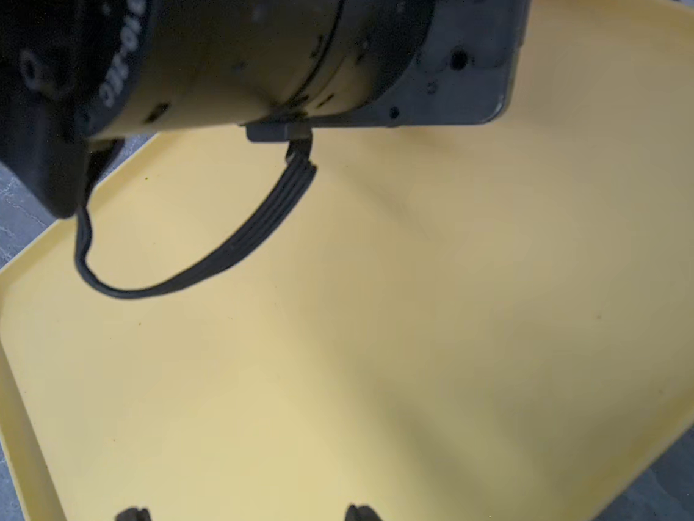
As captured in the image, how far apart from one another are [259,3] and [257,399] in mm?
154

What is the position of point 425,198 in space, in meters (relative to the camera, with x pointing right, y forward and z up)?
(0.035, 0.223, 0.028)

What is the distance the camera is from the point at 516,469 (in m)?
0.169

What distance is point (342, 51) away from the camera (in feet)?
0.335

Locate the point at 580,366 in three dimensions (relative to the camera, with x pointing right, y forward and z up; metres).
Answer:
(0.087, 0.184, -0.040)

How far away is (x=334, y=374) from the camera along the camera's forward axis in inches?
7.38

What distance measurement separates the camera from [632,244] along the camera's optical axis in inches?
8.07

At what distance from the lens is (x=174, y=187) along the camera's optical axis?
242 millimetres

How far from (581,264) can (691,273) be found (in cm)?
3.5

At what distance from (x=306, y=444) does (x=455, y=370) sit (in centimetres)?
6.9

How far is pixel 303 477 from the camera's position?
0.169m

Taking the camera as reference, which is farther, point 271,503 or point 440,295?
point 440,295

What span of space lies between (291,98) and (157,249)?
15.8 cm

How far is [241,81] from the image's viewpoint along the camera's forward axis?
0.263 feet

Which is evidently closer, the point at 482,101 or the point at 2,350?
the point at 482,101

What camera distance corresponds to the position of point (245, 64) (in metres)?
0.077

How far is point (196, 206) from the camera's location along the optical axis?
234mm

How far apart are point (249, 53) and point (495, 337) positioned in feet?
0.505

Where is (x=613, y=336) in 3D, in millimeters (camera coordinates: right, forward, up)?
(99, 189, -29)

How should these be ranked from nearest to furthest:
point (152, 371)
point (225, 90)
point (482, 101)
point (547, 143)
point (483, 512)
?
1. point (225, 90)
2. point (482, 101)
3. point (483, 512)
4. point (152, 371)
5. point (547, 143)

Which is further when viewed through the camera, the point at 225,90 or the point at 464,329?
the point at 464,329

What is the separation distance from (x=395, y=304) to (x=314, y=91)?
11.5 cm

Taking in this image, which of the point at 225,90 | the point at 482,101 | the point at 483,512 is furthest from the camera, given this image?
the point at 483,512
